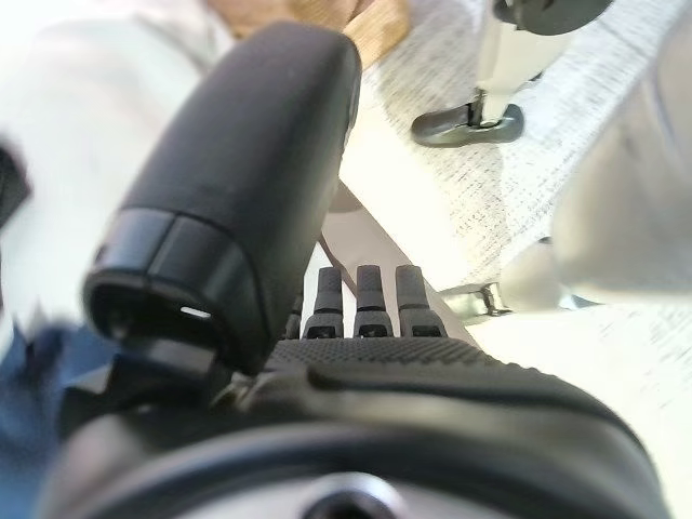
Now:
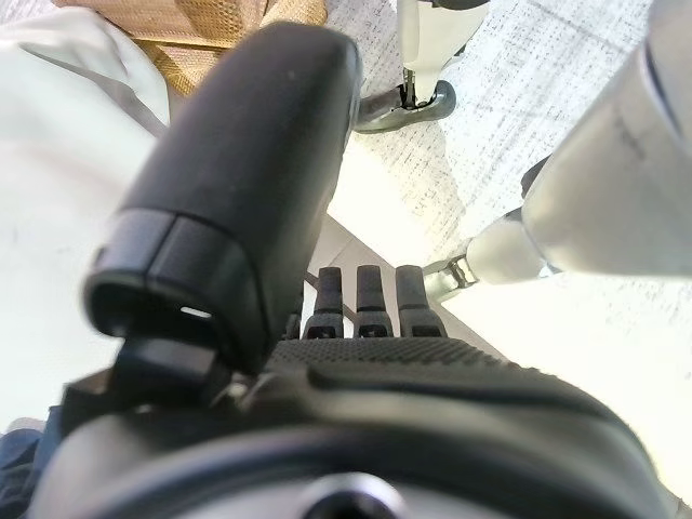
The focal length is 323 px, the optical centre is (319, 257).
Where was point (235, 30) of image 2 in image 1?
hidden
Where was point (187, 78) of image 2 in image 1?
hidden
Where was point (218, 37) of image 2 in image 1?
hidden
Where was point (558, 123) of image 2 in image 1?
hidden
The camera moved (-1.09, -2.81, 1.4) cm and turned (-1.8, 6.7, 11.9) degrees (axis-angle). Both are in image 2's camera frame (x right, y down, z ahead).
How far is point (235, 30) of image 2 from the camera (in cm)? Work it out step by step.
Match in image 1: hidden, so can't triangulate
Depth by eye ~ 59.4 cm
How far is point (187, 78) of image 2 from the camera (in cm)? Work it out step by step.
Match in image 1: hidden, so can't triangulate
Depth by eye ~ 70.0 cm
